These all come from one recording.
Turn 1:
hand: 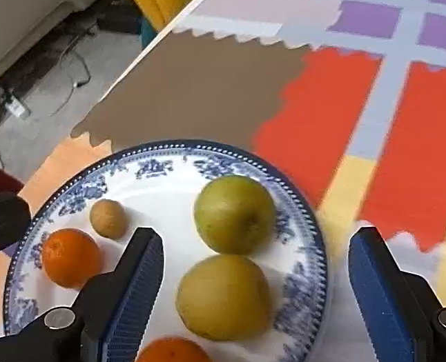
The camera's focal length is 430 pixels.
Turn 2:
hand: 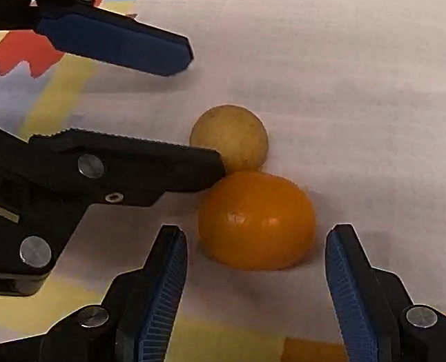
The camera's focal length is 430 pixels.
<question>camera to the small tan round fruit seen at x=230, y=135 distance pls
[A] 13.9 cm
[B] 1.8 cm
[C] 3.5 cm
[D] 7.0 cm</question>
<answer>A</answer>
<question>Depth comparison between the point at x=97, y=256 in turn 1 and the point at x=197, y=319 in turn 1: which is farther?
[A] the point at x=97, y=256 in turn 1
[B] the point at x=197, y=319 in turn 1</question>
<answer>A</answer>
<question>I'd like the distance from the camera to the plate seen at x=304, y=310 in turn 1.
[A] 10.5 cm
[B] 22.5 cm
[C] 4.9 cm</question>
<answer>B</answer>
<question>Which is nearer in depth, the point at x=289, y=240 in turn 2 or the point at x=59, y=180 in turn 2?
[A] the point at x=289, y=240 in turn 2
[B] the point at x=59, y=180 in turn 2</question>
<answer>B</answer>
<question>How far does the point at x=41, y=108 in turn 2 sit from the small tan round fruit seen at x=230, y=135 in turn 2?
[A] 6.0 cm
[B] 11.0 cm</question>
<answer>B</answer>
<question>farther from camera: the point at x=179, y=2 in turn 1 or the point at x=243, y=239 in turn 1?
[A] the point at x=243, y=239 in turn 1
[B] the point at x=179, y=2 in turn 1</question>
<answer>B</answer>
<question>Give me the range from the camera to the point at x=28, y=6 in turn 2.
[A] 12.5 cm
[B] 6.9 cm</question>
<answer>A</answer>
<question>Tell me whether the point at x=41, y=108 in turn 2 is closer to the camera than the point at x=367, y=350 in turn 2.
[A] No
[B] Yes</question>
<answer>A</answer>
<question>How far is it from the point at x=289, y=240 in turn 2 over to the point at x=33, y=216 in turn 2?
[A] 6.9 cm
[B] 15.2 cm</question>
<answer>A</answer>
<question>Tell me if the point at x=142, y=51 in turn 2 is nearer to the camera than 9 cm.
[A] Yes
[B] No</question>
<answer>B</answer>
